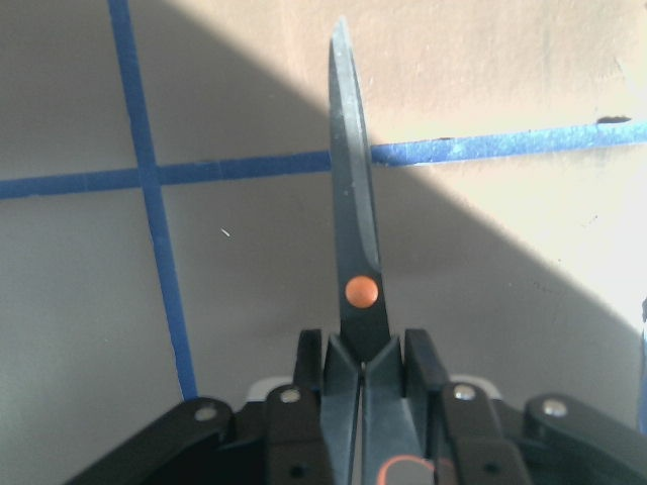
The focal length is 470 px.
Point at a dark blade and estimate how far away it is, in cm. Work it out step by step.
Position in the image: (365, 327)
Opposite edges: (333, 191), (371, 188)
Span in the image = sqrt((371 - 333)**2 + (191 - 188)**2) = 38 px
True span ~ 1.2 cm
Distance = focal length * true span / span in the image = 470 * 1.2 / 38 = 14.8 cm
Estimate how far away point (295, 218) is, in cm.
21.8
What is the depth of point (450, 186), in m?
0.210
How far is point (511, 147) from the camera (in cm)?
20.5
